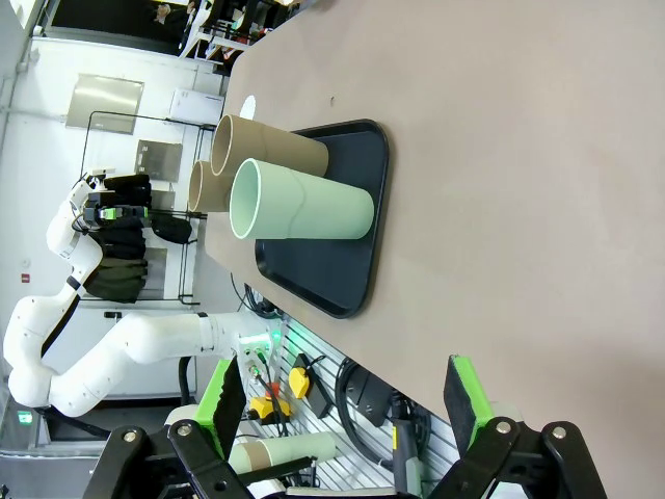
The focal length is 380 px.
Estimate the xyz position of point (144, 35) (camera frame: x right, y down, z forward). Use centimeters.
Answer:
(-205.0, -244.6, 322.5)

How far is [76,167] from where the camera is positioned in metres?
3.33

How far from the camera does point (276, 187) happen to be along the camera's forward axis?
1.226 feet

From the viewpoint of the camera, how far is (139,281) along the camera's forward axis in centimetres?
377.8

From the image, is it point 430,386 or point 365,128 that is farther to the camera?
point 365,128

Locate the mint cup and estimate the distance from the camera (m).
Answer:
(302, 213), 0.398 m

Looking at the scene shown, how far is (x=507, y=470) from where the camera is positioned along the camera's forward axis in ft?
0.29

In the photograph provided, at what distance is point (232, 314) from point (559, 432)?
944mm

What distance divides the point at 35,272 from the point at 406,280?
4.48m

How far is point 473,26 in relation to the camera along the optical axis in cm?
33.6

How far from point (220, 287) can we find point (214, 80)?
239.3 centimetres

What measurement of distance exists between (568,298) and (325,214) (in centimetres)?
26.5

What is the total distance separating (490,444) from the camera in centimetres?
8.9

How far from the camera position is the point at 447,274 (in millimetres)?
370

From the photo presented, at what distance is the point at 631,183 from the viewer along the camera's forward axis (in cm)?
21.8

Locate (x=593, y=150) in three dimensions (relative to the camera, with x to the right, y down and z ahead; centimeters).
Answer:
(21.0, -8.9, 24.3)

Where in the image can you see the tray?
(343,270)

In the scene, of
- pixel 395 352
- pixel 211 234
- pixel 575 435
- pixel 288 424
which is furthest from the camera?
pixel 211 234

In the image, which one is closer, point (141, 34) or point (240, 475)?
point (240, 475)
